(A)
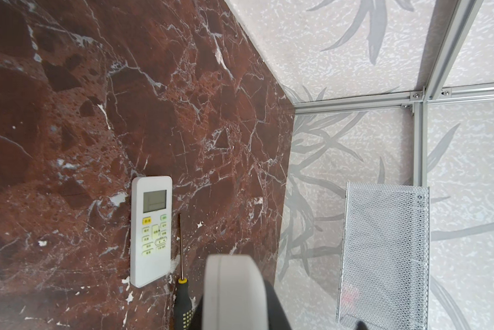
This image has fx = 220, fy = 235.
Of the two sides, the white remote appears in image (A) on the left.
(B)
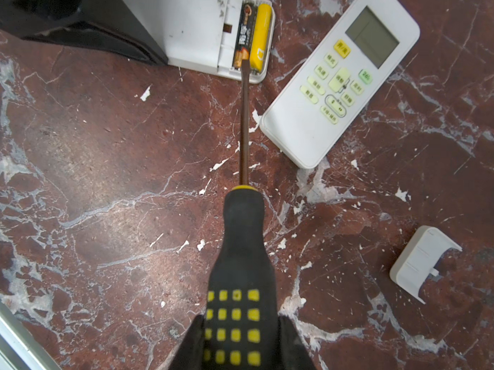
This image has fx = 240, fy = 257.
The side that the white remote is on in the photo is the right.
